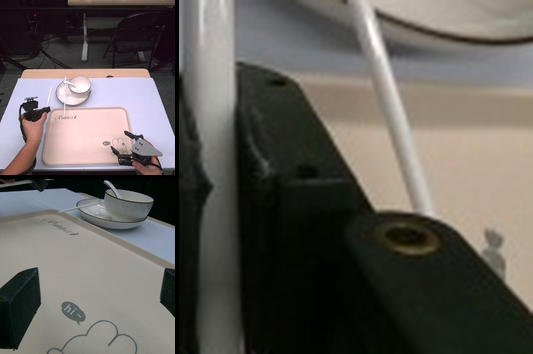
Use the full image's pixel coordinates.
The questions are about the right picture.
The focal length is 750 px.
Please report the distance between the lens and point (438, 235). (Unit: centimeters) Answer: 7.9 centimeters.
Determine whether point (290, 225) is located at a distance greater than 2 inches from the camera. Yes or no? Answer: Yes.
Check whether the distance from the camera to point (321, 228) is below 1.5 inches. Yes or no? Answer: No.
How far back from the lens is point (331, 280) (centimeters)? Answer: 8.1 centimeters.
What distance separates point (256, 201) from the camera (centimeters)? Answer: 8.4 centimeters.
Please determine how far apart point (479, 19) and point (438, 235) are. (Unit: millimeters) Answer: 170 millimeters.
